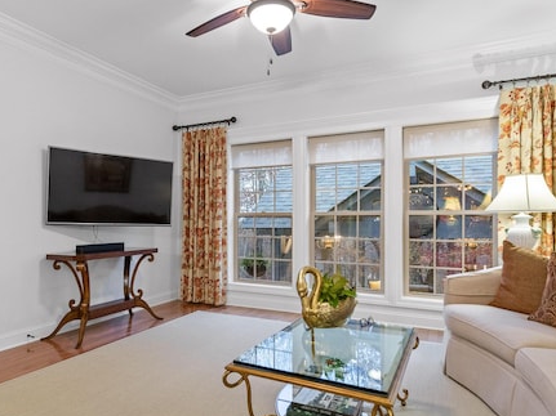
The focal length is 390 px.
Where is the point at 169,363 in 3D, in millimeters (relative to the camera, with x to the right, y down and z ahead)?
(-813, 1169, 2842)

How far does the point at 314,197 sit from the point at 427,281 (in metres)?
1.53

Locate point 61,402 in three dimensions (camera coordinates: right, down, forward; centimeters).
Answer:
(-128, 115, 220)

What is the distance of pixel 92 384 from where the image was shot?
2455mm

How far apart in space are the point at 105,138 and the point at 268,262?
239 centimetres

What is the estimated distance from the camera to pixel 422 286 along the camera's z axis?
4.21 meters

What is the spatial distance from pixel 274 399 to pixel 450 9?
311 cm

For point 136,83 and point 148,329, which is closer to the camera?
point 148,329

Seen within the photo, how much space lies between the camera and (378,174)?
4419 millimetres

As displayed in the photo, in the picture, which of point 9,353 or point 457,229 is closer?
point 9,353

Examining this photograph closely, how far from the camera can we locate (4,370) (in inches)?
105

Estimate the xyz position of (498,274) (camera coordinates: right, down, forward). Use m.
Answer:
(1.56, 0.48, 2.88)

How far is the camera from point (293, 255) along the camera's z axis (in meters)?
4.62

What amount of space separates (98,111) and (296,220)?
2469mm

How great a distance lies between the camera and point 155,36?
3479 millimetres

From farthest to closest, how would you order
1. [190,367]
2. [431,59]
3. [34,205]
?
1. [431,59]
2. [34,205]
3. [190,367]

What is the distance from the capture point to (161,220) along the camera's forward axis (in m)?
4.44

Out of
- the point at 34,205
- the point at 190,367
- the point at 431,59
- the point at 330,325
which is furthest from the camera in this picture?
the point at 431,59

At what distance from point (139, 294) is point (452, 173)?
3.47 m

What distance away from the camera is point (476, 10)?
10.5 ft

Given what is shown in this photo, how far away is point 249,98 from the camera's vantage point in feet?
15.9

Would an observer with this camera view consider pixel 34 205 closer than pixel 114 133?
Yes

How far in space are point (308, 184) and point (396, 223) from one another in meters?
1.10
